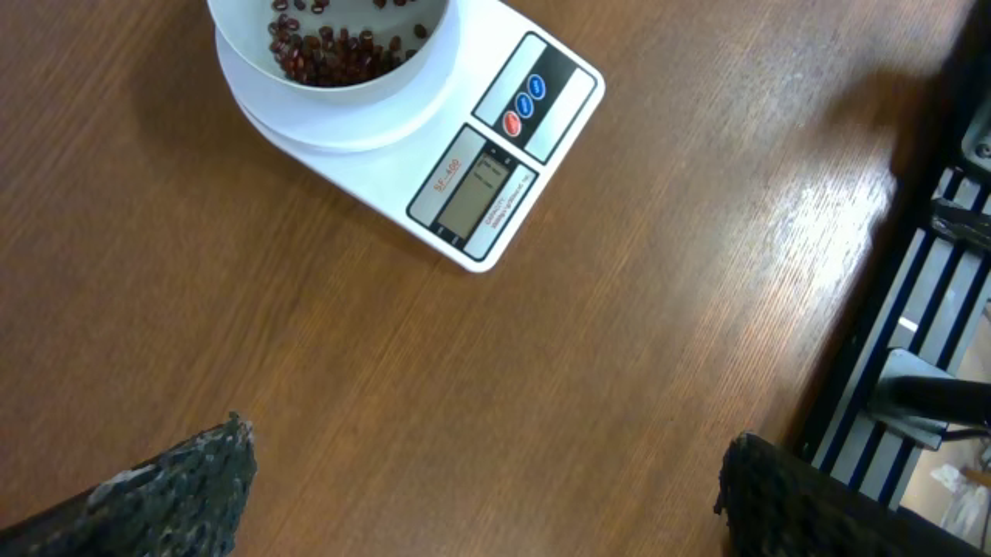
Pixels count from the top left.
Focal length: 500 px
(1) Find which of the scale at (499, 155) and the dark rack at (929, 311) is closer to the robot's fingertips.
Solution: scale
